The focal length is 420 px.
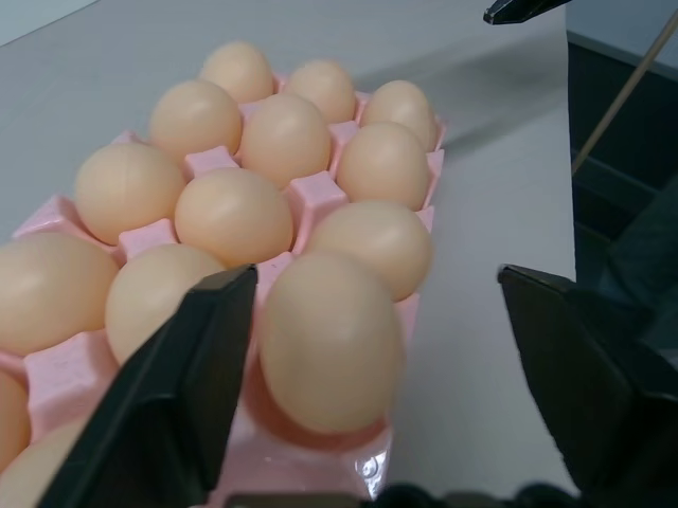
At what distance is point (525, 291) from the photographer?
9.2 cm

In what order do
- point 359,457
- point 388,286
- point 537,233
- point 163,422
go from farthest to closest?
point 537,233 > point 388,286 > point 359,457 > point 163,422

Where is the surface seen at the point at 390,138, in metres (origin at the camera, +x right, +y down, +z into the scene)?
(0.020, -0.049, 0.169)

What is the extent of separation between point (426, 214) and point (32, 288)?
0.434 feet

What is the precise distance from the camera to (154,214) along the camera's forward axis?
0.143 meters

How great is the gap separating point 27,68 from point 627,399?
351 mm

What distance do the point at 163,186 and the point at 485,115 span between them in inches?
8.84

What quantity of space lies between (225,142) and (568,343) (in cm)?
15.1

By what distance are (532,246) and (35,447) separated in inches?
8.22

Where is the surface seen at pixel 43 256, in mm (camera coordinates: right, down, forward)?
(-86, 0, 119)

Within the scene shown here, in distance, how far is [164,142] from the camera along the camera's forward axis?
0.172 meters

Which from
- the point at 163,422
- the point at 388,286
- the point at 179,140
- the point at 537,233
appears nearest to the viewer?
the point at 163,422

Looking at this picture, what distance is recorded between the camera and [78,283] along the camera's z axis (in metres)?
0.120

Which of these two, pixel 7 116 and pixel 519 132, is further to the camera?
pixel 519 132

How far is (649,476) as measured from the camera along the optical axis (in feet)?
0.206

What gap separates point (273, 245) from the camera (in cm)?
14.1

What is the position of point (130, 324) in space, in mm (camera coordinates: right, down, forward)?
(-55, 18, 109)

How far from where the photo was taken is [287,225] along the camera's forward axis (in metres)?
0.148

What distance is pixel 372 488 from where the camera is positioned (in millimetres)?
103

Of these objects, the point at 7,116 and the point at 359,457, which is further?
the point at 7,116

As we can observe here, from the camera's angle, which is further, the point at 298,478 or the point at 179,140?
the point at 179,140

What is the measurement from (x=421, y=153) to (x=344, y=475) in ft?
0.414

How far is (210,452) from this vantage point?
7.0 centimetres
